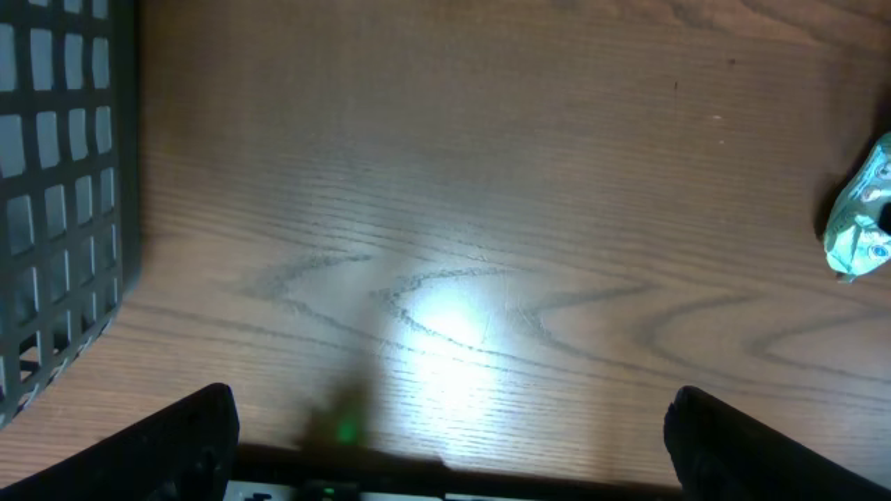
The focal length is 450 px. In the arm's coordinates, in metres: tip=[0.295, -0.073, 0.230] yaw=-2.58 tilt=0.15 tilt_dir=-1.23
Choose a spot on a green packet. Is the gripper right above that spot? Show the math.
Green packet: pixel (855, 238)
Going straight down, the gripper lands at: (436, 194)
Offset right in the picture ≈ 0.280 m
Offset up in the picture ≈ -0.018 m
Picture right, in the arm's axes = (cos(yaw), sin(yaw)) = (cos(-2.58), sin(-2.58)) = (-0.846, -0.533)
Picture up, in the arm's axes = (-sin(yaw), cos(yaw)) = (0.533, -0.846)
Move = offset right * picture right + offset up * picture up = 0.280 * (-0.846, -0.533) + (-0.018) * (0.533, -0.846) = (-0.246, -0.134) m
Target = tip + move = (0.295, -0.073) + (-0.246, -0.134) = (0.049, -0.207) m
Distance to move = sqrt((-0.246)^2 + (-0.134)^2) = 0.280 m
Lined up (within 0.02 m)? 0.280 >= 0.02, so no
